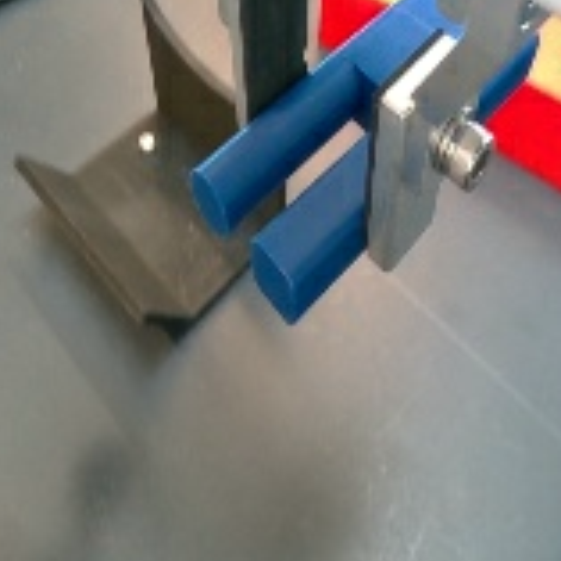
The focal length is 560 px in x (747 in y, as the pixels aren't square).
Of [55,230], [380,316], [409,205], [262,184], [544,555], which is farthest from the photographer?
[55,230]

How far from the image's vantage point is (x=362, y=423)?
0.291m

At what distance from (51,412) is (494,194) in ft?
0.947

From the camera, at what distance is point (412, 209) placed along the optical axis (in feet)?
0.395

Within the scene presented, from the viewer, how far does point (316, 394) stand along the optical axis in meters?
0.299

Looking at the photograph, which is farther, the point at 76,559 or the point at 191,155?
the point at 191,155

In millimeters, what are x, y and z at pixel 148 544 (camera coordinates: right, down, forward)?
(-61, 93, 263)

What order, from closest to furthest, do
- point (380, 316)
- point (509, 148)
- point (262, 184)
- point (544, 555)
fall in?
point (262, 184) < point (544, 555) < point (380, 316) < point (509, 148)

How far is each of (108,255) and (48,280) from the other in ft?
0.183

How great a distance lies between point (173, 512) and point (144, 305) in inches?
3.05

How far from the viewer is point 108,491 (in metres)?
0.275

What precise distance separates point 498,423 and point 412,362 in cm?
5.1

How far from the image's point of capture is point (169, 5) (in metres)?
0.462

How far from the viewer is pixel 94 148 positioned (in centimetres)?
38.3

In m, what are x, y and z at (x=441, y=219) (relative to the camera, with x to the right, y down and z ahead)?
(0.104, -0.030, 0.356)

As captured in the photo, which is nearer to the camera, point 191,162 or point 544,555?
point 544,555

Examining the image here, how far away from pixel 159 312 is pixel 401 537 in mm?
146

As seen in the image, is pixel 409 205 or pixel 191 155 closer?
pixel 409 205

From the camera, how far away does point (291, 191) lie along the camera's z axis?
0.367m

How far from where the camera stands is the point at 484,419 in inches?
11.50

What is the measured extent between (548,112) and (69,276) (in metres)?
0.306

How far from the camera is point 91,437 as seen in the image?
0.288 m

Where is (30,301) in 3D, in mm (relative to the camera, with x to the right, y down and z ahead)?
(-143, 9, 325)
